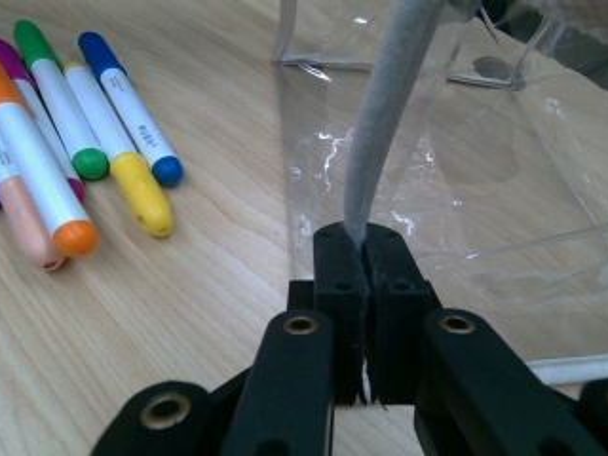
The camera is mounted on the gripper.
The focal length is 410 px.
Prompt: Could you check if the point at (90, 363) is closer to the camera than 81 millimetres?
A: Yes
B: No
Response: B

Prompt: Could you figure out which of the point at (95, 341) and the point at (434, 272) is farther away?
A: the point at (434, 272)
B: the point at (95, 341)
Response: A

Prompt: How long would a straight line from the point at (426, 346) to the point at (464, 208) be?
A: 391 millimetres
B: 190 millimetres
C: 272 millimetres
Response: B

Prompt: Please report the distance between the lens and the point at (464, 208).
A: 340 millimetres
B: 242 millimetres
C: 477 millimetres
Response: B

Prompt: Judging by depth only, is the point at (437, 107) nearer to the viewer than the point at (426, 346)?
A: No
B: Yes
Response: A

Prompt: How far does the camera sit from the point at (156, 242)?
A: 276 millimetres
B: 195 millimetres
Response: B

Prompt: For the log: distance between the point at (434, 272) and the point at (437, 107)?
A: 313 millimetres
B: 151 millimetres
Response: B

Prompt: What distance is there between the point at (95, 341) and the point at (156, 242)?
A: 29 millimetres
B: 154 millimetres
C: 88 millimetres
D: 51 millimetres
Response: D

